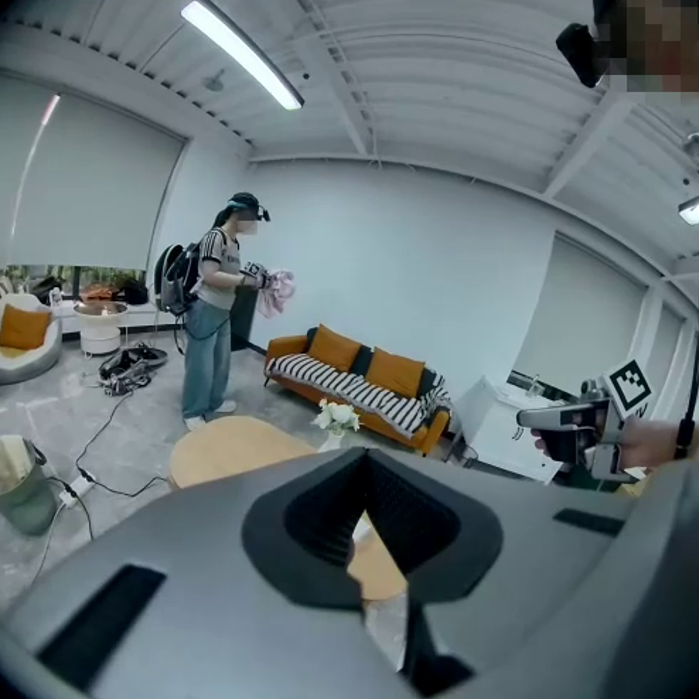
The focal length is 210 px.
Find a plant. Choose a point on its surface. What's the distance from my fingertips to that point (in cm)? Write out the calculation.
Where the fingertips would meet: at (378, 446), depth ≈ 11.0 cm
Plant: at (338, 419), depth ≈ 71.4 cm
Forward = object depth - fingertip depth = 71.4 - 11.0 = 60.4 cm
Right of the fingertips ≈ -9.5 cm
Down from the fingertips ≈ 19.2 cm
Distance = √(forward² + right² + down²) = √(60.4² + (-9.5)² + 19.2²) = 64.1 cm
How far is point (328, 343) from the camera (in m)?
2.20
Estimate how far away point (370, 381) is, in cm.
205.3
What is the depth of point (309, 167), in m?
2.19
